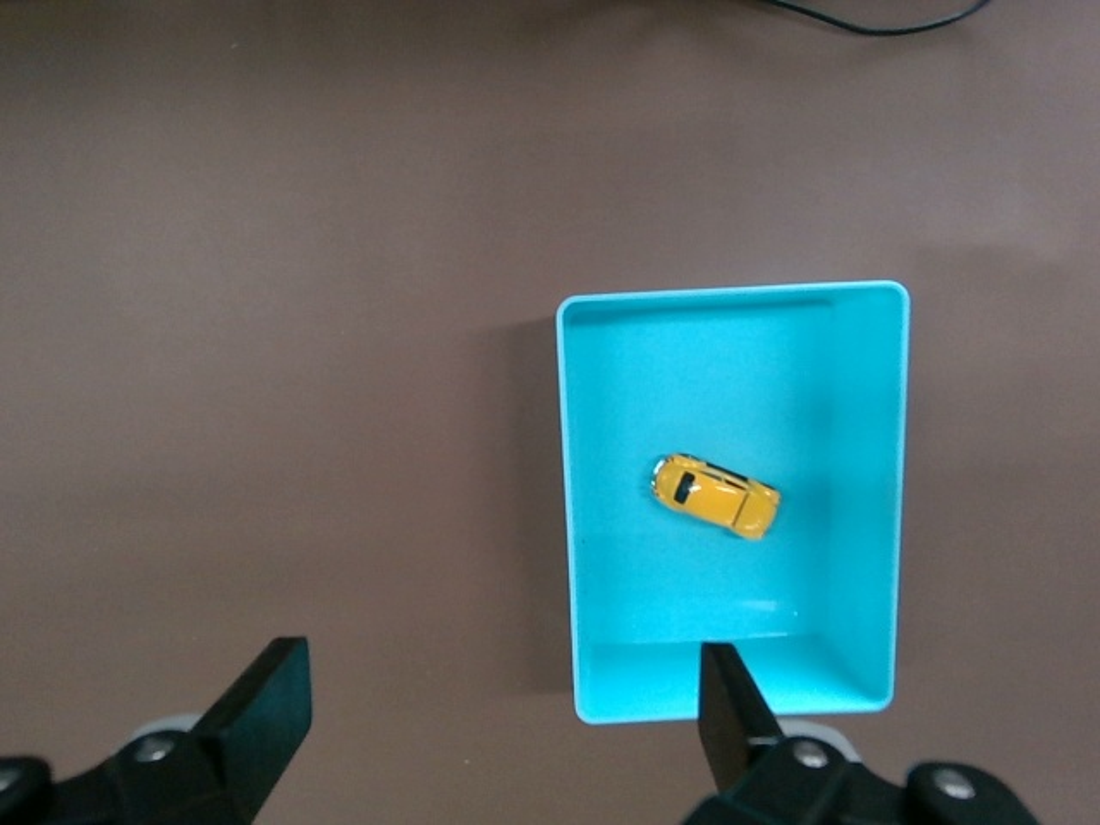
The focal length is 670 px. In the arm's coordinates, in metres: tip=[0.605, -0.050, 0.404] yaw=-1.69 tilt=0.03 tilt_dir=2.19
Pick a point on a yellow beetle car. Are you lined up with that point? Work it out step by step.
Yellow beetle car: pixel (705, 490)
Spot straight below the gripper: (546, 421)
Error right in the image ~ 0.126 m
Error up in the image ~ -0.052 m
Image right, in the arm's axes = (cos(yaw), sin(yaw)) = (cos(-1.69), sin(-1.69)) = (-0.119, -0.993)
Image up, in the arm's axes = (-sin(yaw), cos(yaw)) = (0.993, -0.119)
Move = error right * image right + error up * image up = 0.126 * (-0.119, -0.993) + (-0.052) * (0.993, -0.119) = (-0.067, -0.119) m
New position = tip + move = (0.605, -0.050) + (-0.067, -0.119) = (0.538, -0.169) m
Length of the move = sqrt((-0.067)**2 + (-0.119)**2) = 0.137 m
Lined up (within 0.02 m)? 0.137 >= 0.02, so no
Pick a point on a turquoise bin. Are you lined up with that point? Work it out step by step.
Turquoise bin: pixel (769, 382)
Spot straight below the gripper: (546, 421)
Error right in the image ~ 0.188 m
Error up in the image ~ 0.031 m
Image right, in the arm's axes = (cos(yaw), sin(yaw)) = (cos(-1.69), sin(-1.69)) = (-0.119, -0.993)
Image up, in the arm's axes = (-sin(yaw), cos(yaw)) = (0.993, -0.119)
Move = error right * image right + error up * image up = 0.188 * (-0.119, -0.993) + 0.031 * (0.993, -0.119) = (0.008, -0.190) m
New position = tip + move = (0.605, -0.050) + (0.008, -0.190) = (0.613, -0.240) m
Length of the move = sqrt(0.008**2 + (-0.190)**2) = 0.190 m
Lined up (within 0.02 m)? 0.190 >= 0.02, so no
